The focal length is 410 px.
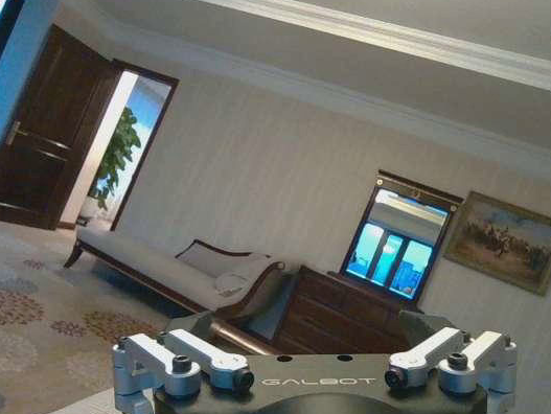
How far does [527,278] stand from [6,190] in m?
4.755

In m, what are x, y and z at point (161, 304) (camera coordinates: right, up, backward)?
(-0.996, -0.863, -3.607)

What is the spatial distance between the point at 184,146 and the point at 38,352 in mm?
2569

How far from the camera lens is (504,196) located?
3.347 meters

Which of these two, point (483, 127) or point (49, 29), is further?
point (49, 29)

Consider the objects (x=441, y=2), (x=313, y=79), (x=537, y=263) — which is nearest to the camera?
(x=441, y=2)

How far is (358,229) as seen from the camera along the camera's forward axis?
359.6cm

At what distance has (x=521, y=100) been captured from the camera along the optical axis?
2735 mm

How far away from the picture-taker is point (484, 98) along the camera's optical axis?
9.504ft

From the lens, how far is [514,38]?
2371 millimetres

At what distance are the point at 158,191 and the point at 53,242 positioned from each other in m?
1.151

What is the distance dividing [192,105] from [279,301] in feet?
7.160

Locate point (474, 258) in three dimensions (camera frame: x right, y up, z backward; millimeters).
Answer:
(1634, -428, -3328)

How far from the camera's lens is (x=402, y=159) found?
11.889 feet

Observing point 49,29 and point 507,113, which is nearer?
point 507,113

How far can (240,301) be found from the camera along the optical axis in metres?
3.042

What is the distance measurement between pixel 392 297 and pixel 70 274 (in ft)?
8.840

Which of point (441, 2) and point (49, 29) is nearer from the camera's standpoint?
point (441, 2)

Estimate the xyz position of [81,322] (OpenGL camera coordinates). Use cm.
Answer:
(-123.2, -73.6, -260.6)

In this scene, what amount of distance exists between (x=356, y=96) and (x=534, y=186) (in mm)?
1670

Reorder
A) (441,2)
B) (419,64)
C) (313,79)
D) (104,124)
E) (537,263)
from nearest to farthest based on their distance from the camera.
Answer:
(441,2)
(419,64)
(537,263)
(313,79)
(104,124)

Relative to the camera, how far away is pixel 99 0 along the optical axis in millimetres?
4044

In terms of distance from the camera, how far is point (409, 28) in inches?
106.20
